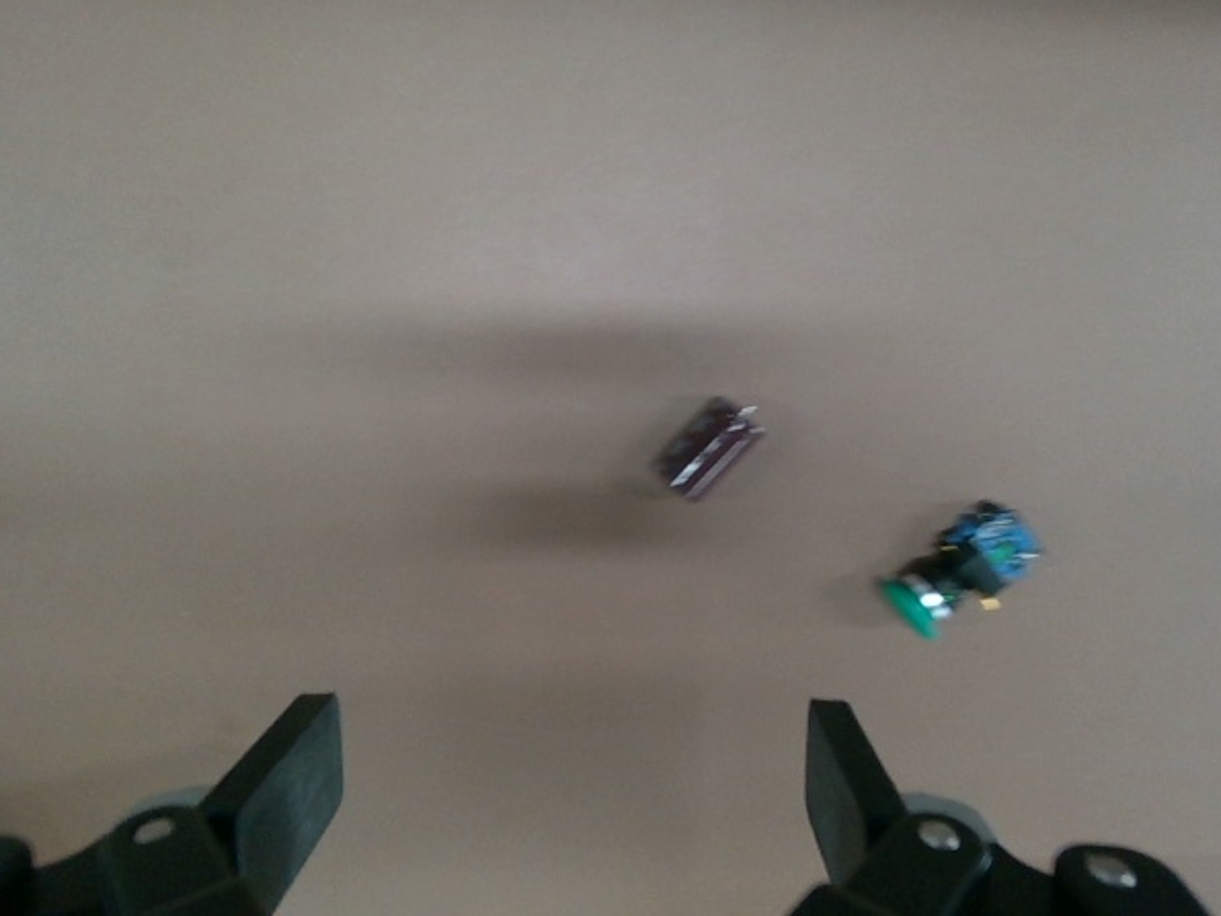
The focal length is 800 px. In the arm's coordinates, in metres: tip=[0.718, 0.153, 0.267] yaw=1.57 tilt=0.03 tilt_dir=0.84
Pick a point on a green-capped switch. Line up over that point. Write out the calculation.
Green-capped switch: pixel (961, 569)
Where the gripper would land: (596, 469)
Error right in the picture: about 0.194 m
Error up in the picture: about -0.054 m
Picture right, in the arm's axes = (cos(yaw), sin(yaw)) = (cos(1.57), sin(1.57)) = (0.001, 1.000)
Picture up, in the arm's axes = (-sin(yaw), cos(yaw)) = (-1.000, 0.001)
Move = error right * picture right + error up * picture up = 0.194 * (0.001, 1.000) + (-0.054) * (-1.000, 0.001) = (0.054, 0.194) m
Goal = tip + move = (0.718, 0.153) + (0.054, 0.194) = (0.772, 0.347) m
Length of the move = sqrt(0.054^2 + 0.194^2) = 0.201 m
Lined up already (within 0.02 m)? 0.201 >= 0.02, so no
